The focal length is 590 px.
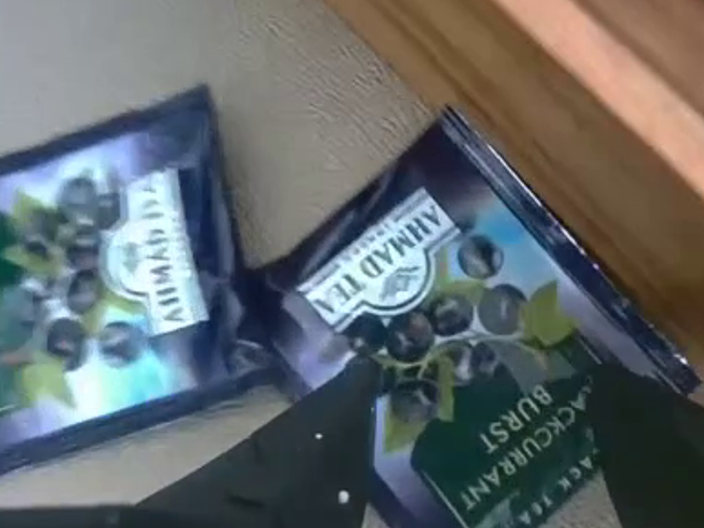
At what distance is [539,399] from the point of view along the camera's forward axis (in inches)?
4.13

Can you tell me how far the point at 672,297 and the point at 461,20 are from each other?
0.197 feet

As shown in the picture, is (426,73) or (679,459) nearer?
(679,459)

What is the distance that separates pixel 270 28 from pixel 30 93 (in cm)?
5.4

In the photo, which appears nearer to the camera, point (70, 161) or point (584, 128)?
point (584, 128)

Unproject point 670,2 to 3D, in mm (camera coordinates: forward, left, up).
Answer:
(124, -71, 58)

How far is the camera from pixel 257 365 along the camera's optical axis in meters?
0.117

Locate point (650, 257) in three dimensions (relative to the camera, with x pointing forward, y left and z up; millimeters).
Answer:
(96, -52, 1)

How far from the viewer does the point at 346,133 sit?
13.0cm

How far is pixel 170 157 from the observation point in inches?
5.10

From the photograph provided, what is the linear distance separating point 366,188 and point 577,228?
4.2 centimetres

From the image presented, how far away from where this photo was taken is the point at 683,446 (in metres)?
0.070

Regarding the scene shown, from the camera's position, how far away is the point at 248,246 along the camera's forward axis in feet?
0.419

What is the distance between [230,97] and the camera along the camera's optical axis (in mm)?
136

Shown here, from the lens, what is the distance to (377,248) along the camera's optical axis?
0.115 meters

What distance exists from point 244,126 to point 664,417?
10.1cm

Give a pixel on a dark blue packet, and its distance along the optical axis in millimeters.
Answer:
(475,385), 107 millimeters

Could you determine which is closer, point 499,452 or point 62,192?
point 499,452
